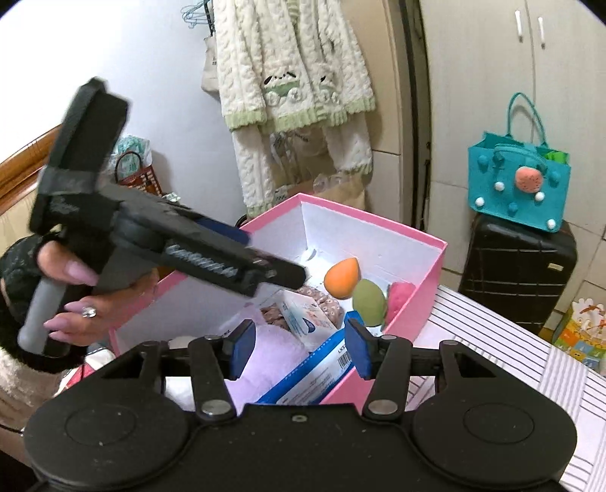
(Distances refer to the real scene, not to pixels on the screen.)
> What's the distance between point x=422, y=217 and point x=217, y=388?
1215 mm
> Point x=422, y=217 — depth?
1124 mm
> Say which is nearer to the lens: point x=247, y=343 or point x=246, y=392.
Point x=247, y=343
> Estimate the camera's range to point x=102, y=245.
120 mm
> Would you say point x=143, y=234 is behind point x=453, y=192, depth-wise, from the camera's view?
No
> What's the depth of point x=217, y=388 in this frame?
65 mm
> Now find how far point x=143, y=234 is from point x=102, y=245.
37 mm
